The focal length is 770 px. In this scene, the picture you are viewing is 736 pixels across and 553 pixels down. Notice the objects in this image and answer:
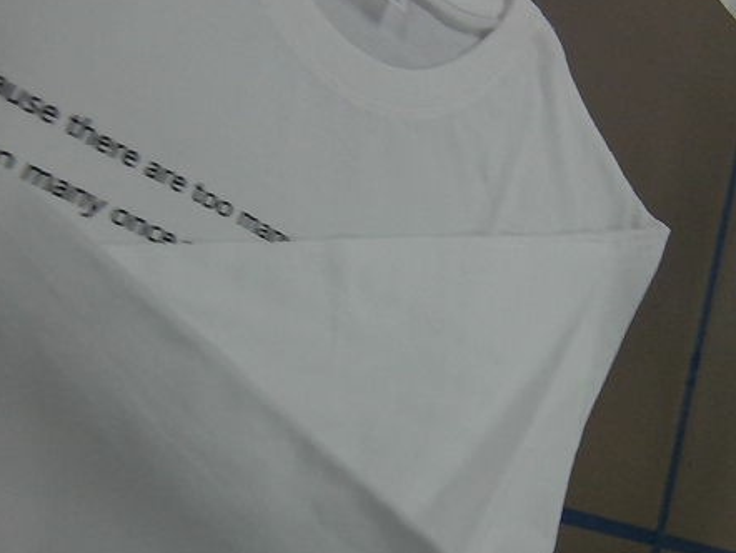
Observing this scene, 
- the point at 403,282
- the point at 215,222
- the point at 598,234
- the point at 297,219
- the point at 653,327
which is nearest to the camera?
the point at 215,222

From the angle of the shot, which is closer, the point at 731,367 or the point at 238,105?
the point at 238,105

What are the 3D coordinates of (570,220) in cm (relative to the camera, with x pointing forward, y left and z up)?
(47.5, -12.5, 3.4)

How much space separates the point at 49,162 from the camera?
285mm

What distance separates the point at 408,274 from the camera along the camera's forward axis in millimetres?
389

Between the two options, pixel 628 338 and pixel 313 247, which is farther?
pixel 628 338

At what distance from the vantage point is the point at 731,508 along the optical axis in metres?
0.598

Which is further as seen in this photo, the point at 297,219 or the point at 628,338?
the point at 628,338

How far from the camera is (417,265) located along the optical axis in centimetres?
39.4

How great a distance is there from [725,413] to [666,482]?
0.094 metres

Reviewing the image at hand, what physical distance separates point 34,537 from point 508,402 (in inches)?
10.08

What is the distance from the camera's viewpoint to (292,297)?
346 millimetres

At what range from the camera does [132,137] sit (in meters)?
0.305

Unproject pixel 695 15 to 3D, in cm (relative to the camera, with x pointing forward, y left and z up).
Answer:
(57.1, -24.2, 19.2)

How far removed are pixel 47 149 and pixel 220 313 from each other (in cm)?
9.1

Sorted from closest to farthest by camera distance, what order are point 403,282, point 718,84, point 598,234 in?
1. point 403,282
2. point 598,234
3. point 718,84

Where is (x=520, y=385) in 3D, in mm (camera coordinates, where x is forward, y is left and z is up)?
(441, -88, -63)

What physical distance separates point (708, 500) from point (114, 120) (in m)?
0.505

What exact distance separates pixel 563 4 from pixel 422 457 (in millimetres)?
286

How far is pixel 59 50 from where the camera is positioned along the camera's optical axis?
288 millimetres

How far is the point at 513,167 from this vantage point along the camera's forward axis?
44.2 centimetres

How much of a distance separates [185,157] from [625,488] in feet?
1.193

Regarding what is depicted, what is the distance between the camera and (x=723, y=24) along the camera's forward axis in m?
0.599
